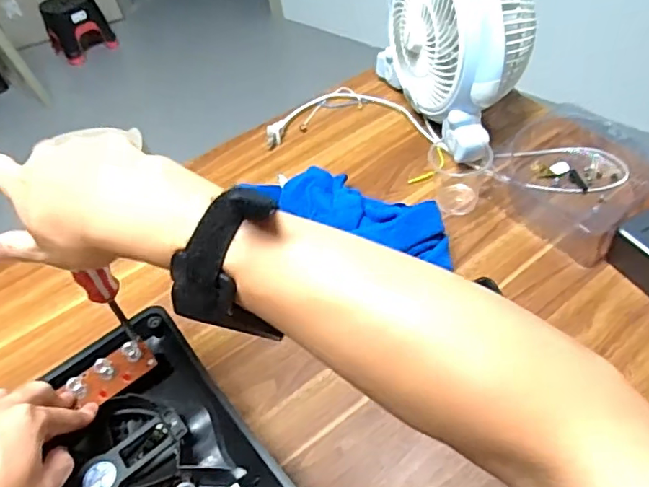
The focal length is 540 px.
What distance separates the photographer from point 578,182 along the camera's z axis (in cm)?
63.8

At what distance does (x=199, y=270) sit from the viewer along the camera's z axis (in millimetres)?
264

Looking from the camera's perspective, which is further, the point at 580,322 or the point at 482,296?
the point at 580,322

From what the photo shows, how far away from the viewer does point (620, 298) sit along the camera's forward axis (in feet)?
1.748

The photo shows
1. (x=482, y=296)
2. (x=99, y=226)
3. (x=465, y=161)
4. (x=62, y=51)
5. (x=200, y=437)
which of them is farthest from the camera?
(x=62, y=51)

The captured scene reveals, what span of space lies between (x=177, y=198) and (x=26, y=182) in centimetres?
12.1

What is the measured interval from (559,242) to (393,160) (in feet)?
0.773

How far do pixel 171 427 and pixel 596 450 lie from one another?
0.350 m

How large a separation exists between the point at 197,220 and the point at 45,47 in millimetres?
2616

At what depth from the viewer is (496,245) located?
594 mm

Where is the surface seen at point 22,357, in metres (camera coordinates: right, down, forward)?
(-0.308, 0.116, 0.583)

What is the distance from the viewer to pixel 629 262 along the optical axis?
54.9 cm

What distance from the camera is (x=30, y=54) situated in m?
2.448

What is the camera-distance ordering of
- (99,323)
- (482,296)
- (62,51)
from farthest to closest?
(62,51), (99,323), (482,296)

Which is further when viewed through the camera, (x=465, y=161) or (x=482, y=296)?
(x=465, y=161)

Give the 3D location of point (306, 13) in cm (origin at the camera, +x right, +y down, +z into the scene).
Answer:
(-8.1, -109.6, 256.3)

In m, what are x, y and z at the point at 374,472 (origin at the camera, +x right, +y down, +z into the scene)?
(0.043, 0.192, 0.463)

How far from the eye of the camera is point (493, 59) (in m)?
0.584

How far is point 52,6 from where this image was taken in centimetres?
239.6

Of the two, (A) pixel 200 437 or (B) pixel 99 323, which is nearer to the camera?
(A) pixel 200 437

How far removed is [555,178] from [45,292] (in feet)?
2.006

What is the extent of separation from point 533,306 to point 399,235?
0.152 meters

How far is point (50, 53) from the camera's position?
245.9 centimetres
